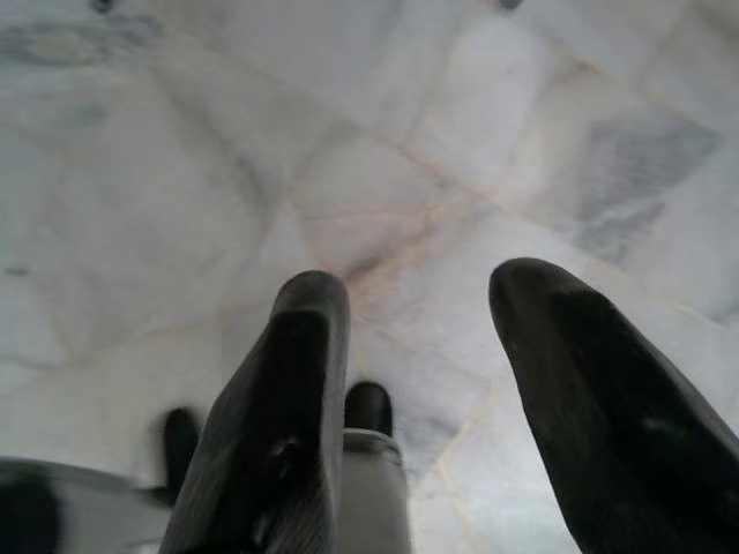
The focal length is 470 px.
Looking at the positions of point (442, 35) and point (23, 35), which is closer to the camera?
point (442, 35)

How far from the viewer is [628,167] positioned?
67.8 centimetres

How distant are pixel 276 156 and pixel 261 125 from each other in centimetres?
5.8

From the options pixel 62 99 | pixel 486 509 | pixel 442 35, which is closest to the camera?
pixel 486 509

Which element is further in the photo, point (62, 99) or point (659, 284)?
point (62, 99)

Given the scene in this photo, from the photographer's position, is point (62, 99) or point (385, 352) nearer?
point (385, 352)

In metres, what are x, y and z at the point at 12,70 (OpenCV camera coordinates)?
(-0.666, -0.378, 0.850)

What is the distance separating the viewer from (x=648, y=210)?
26.37 inches

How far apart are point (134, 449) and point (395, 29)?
0.73 m

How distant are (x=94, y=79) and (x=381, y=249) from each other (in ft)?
2.04

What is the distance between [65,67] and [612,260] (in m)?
0.99

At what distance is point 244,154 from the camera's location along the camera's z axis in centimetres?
69.7

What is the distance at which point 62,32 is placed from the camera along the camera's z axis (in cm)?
83.8

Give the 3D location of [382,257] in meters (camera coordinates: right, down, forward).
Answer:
(0.014, -0.025, 0.668)

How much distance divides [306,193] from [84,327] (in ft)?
1.25

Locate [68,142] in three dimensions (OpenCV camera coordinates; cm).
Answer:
(-54.4, -23.8, 82.1)

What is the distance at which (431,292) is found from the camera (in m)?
0.66

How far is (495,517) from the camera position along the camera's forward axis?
632mm

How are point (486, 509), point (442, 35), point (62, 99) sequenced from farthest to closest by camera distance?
point (62, 99) → point (442, 35) → point (486, 509)

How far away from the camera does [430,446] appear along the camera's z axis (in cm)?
64.0

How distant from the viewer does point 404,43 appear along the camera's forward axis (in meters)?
0.71

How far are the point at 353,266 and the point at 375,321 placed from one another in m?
0.09

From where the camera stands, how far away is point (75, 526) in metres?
0.28
